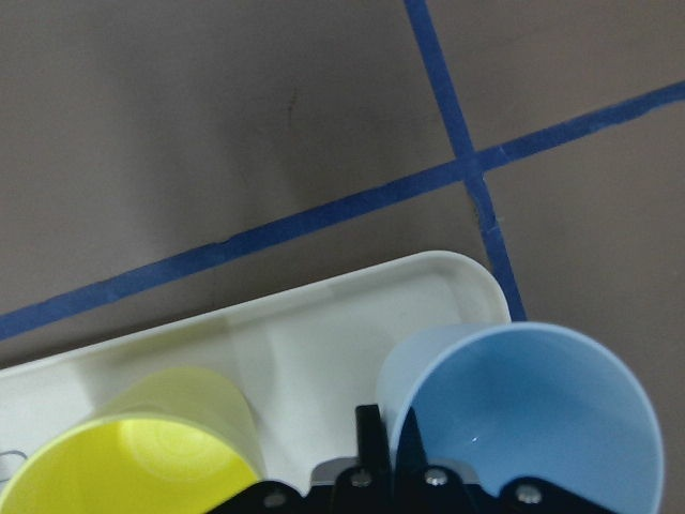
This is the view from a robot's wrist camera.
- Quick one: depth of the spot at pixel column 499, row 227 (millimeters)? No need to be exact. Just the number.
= 240
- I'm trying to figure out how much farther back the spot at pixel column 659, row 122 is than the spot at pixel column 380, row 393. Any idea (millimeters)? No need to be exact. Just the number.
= 57
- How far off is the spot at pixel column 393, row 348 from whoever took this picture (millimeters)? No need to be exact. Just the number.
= 233
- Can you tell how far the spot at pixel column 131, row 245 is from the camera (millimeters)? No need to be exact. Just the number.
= 213
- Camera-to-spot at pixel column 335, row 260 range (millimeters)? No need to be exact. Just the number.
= 228
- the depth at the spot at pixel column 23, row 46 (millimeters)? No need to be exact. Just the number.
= 201
